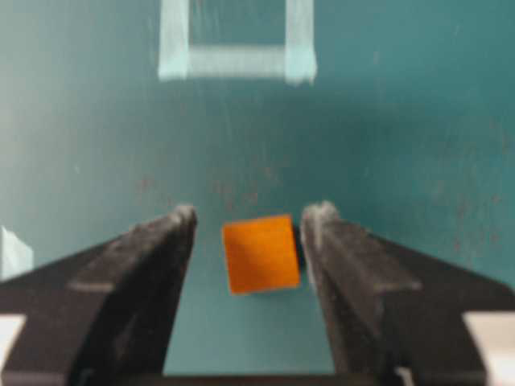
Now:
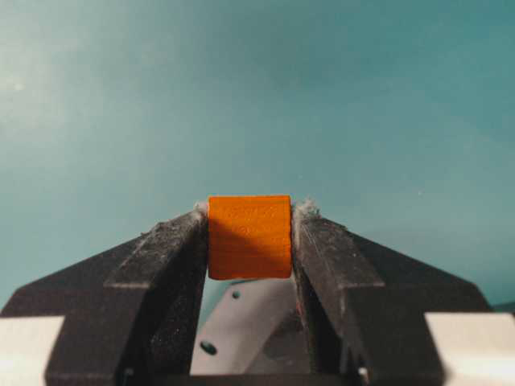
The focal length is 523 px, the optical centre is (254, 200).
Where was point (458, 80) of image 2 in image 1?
out of view
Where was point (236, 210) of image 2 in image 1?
moved
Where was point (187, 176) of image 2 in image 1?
out of view
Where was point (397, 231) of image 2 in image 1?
out of view
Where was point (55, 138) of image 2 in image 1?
out of view
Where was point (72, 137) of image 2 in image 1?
out of view
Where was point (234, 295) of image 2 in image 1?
out of view
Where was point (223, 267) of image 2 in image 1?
moved
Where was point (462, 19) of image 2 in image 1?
out of view
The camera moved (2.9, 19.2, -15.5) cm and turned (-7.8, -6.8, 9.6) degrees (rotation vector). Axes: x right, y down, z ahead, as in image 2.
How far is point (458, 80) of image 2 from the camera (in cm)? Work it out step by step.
Same point in image 1: out of view, so can't triangulate
Estimated depth ≈ 34.1 cm
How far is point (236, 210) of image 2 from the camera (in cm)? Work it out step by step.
Same point in image 1: it moved, so can't triangulate
Estimated depth ≈ 15.5 cm
